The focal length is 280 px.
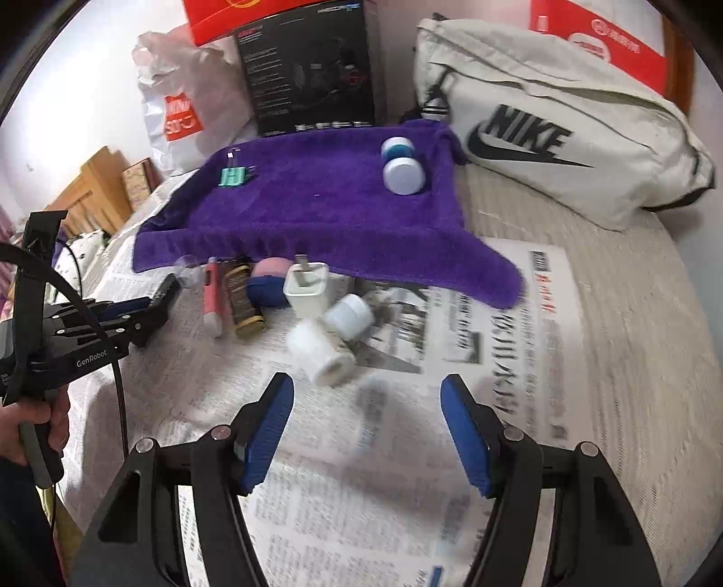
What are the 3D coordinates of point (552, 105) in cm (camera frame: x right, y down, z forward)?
(18.6, -20.2, 17.4)

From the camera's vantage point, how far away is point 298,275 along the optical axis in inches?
6.99

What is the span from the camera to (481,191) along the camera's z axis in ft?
0.860

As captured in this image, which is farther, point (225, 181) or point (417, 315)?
point (225, 181)

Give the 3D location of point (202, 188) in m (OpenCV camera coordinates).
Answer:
(-0.229, -0.165, 0.310)

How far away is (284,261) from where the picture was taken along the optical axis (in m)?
0.202

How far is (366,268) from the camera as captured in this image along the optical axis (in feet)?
0.650

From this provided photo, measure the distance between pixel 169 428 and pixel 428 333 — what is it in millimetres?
193

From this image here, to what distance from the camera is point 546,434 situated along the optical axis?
0.124 m

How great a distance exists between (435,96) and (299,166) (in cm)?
19.1

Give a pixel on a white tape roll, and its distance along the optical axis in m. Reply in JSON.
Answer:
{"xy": [321, 355], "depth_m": 0.143}

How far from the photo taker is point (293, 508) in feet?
0.383

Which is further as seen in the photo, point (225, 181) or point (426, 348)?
point (225, 181)

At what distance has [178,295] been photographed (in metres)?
0.221

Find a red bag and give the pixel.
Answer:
(601, 40)

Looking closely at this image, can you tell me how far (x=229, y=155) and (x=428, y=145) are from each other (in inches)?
11.18

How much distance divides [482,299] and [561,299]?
0.213 ft

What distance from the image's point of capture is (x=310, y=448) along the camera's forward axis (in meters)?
0.137

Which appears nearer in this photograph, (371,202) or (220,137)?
(371,202)
